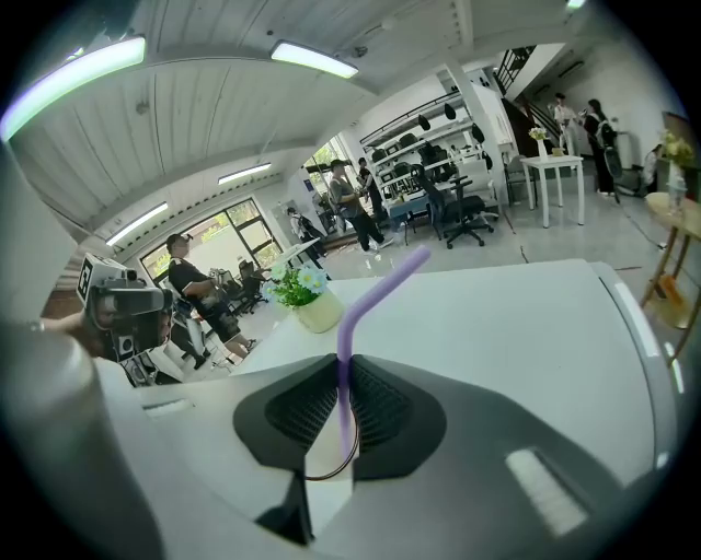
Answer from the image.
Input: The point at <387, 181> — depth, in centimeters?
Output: 287.0 centimeters
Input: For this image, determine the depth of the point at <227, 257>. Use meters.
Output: 4.052 meters
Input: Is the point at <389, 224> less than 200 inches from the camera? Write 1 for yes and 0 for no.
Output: 1
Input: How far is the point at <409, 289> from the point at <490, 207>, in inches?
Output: 112.4 inches
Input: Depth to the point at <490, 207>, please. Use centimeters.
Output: 200.1 centimeters
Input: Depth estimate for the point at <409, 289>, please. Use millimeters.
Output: 368 millimeters
